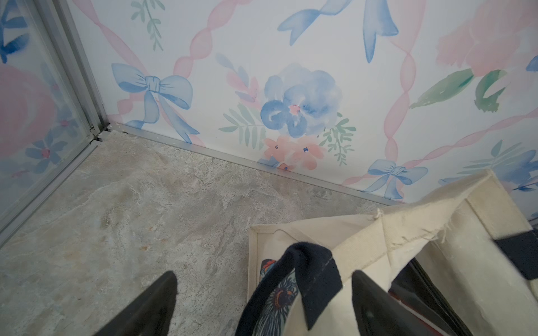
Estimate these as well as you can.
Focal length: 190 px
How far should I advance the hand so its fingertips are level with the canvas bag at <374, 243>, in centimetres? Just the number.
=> 4
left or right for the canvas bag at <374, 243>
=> right
